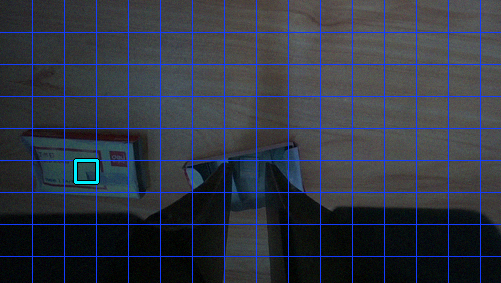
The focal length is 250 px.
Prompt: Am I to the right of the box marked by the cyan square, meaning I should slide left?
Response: Yes.

